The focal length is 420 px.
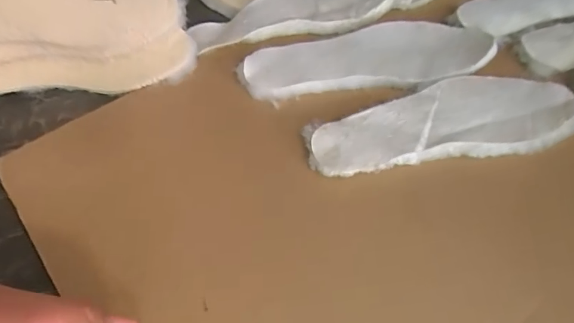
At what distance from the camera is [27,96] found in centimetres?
48.6

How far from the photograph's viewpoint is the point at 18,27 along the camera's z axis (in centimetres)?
43.8

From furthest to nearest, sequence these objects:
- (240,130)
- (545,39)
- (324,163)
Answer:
(545,39) → (240,130) → (324,163)

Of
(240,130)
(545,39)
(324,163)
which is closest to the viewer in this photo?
(324,163)

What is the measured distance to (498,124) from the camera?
41.9 cm

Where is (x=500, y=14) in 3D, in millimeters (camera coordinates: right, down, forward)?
(261, -179, 515)

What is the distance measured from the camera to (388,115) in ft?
1.416

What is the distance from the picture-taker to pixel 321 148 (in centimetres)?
40.8

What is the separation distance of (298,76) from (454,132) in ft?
0.567

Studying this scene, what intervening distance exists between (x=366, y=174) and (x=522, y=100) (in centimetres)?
18.8

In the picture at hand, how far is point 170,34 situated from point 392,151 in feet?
0.922

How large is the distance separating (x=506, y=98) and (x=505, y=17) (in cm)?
13.5

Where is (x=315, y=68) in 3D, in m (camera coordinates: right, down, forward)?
(0.032, -0.104, 0.471)

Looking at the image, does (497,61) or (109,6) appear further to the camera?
(497,61)

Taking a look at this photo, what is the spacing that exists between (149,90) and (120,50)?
5.3cm

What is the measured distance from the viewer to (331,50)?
1.591 feet

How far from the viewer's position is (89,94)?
0.492 meters

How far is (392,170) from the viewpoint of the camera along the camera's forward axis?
40.9cm

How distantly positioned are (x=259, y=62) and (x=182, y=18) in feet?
0.340

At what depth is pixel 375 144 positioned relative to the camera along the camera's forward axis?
409 millimetres

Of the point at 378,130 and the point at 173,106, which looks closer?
the point at 378,130

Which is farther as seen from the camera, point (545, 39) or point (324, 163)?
point (545, 39)

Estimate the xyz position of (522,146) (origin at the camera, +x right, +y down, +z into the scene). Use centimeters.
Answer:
(22.8, -1.5, 40.7)
